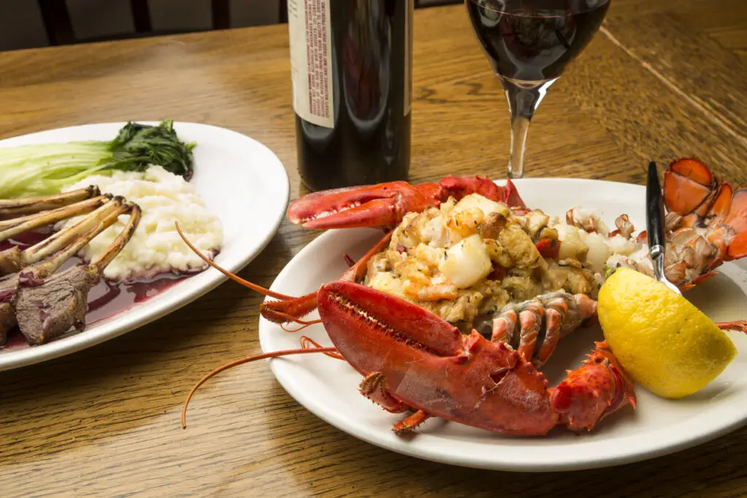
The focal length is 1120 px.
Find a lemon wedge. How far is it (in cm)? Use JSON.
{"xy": [661, 335], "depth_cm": 57.2}
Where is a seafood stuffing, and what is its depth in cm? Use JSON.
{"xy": [494, 258], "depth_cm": 62.2}
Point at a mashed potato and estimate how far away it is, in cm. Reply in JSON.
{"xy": [156, 225], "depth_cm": 72.9}
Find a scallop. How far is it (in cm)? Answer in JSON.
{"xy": [466, 262], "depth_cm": 61.1}
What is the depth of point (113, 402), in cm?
63.0
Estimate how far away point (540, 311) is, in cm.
60.6
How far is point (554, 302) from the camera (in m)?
0.61
